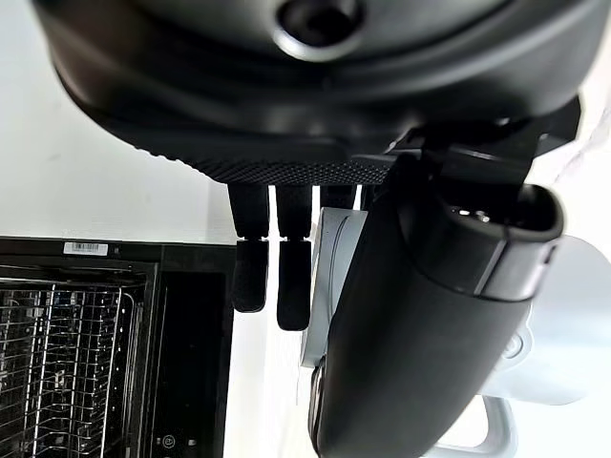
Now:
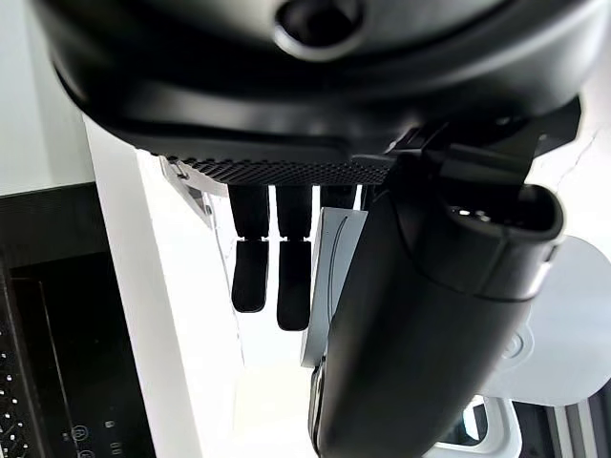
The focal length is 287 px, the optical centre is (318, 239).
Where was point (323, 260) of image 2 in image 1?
moved
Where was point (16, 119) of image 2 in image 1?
[185, 172]
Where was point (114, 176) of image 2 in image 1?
hidden
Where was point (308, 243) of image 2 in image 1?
moved
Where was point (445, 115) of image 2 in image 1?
on the gripper
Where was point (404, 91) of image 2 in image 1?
on the gripper
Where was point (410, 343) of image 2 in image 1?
on the gripper
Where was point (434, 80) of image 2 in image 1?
on the gripper
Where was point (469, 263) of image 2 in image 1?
on the gripper
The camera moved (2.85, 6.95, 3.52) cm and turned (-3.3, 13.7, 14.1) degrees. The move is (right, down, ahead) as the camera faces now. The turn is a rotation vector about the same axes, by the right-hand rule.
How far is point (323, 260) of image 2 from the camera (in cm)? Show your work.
Same point in image 1: it moved, so can't triangulate
Estimated depth ≈ 13.2 cm
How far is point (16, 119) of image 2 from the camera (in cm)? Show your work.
Same point in image 1: (185, 172)
Lens distortion: small
Corrected for the turn = (185, 172) rotated by (3.3, -13.7, -14.1) degrees = (69, 192)
Shift in y = 192 - 119 = 73 px
Pixels from centre = 192 - 239 = -47 px
Depth = (focal length · move down - pixels from centre · move ahead) / shift = (287 · 6.95 - (-47) · 3.52) / 73 = (1994.65 - (-165.44)) / 73 = 2160.09 / 73 = 29.6 cm
